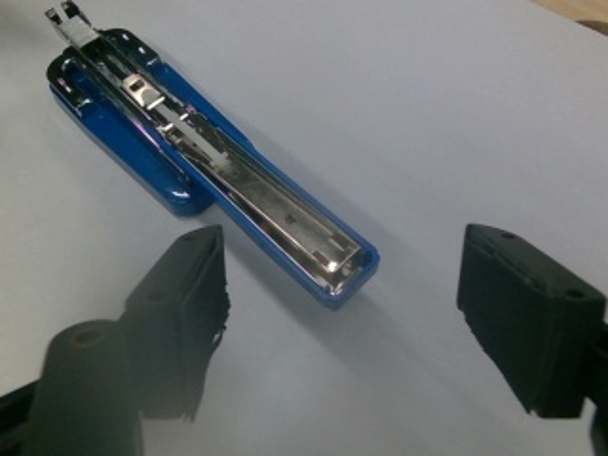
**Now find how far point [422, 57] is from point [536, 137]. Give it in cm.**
7.5 cm.

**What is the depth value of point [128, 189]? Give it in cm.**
20.0 cm.

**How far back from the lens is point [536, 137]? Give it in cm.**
19.4 cm.

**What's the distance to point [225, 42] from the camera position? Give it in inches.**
9.7 in.

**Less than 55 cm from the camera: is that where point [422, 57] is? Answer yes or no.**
Yes.

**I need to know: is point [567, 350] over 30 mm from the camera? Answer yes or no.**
Yes.

